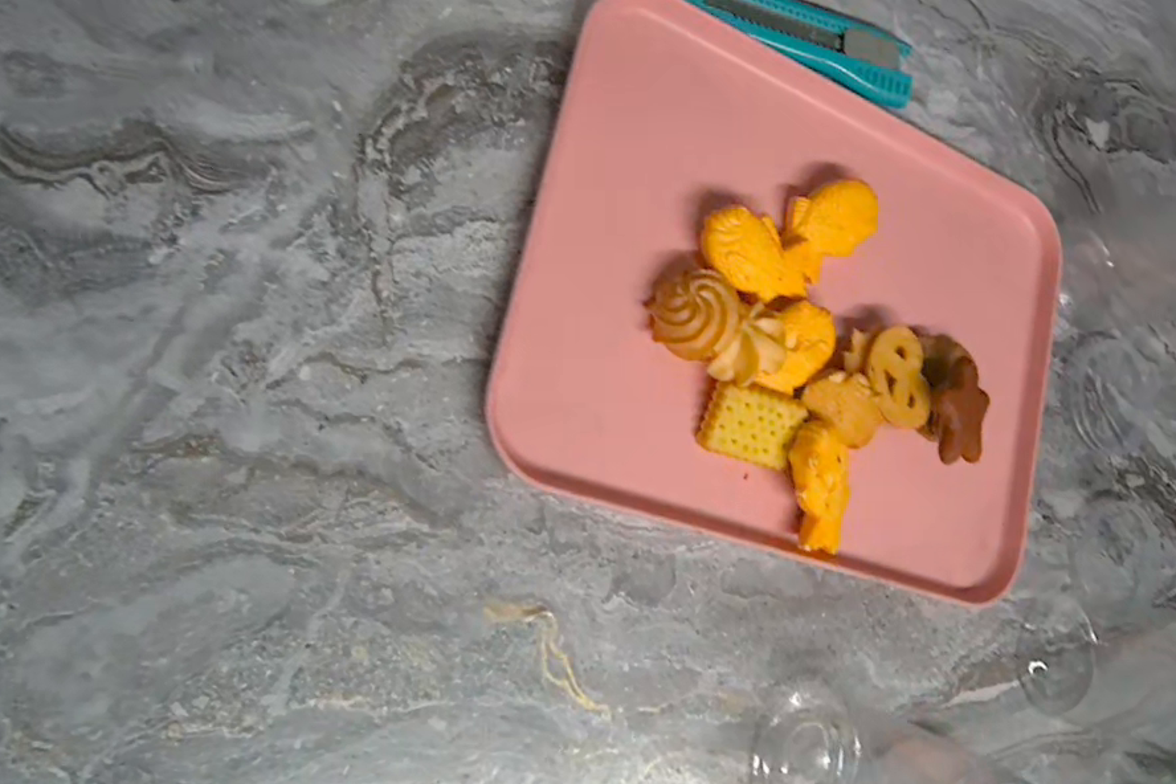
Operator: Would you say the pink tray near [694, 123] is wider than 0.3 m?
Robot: no
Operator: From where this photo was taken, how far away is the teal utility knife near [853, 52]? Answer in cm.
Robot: 46.1 cm
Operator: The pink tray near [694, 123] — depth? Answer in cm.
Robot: 42.3 cm
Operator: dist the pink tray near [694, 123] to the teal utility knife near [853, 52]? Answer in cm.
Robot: 10.2 cm
